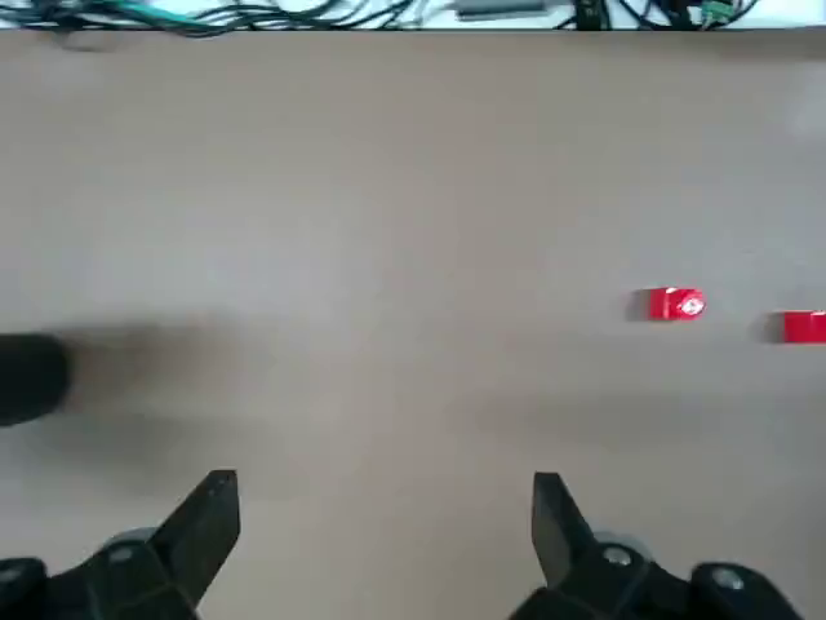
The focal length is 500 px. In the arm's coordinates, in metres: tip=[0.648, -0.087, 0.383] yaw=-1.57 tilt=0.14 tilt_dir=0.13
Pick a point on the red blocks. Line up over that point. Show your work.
Red blocks: at (676, 304)
Where the gripper would land: (420, 369)
Error right in the picture ≈ 0.255 m
Error up in the picture ≈ 0.068 m
Picture right, in the arm's axes = (cos(yaw), sin(yaw)) = (cos(-1.57), sin(-1.57)) = (0.001, -1.000)
Picture up, in the arm's axes = (-sin(yaw), cos(yaw)) = (1.000, 0.001)
Move = error right * picture right + error up * picture up = 0.255 * (0.001, -1.000) + 0.068 * (1.000, 0.001) = (0.068, -0.255) m
New position = tip + move = (0.648, -0.087) + (0.068, -0.255) = (0.716, -0.342) m
Distance to move = sqrt(0.068^2 + (-0.255)^2) = 0.264 m
Lined up already (within 0.02 m)? 0.264 >= 0.02, so no
